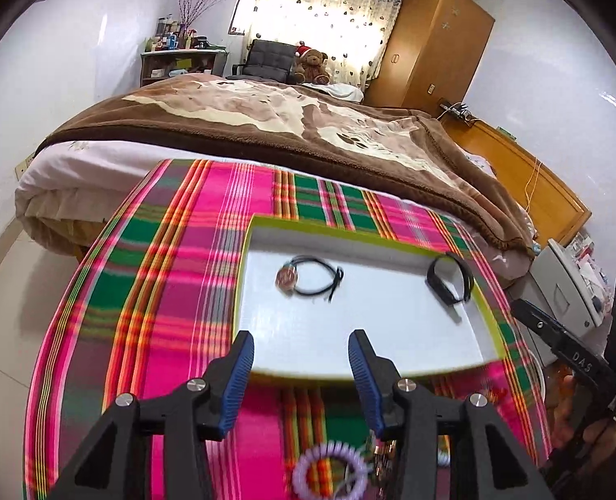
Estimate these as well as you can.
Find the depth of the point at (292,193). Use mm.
Roughly 342 mm from the viewpoint.
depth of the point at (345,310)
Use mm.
The depth is 223 mm.
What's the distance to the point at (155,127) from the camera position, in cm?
That's 42.3 cm.
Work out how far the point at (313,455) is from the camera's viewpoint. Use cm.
Close to 12.2 cm.
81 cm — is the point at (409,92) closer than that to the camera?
No.
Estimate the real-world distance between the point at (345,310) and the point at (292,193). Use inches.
Roughly 7.3 in in a straight line.
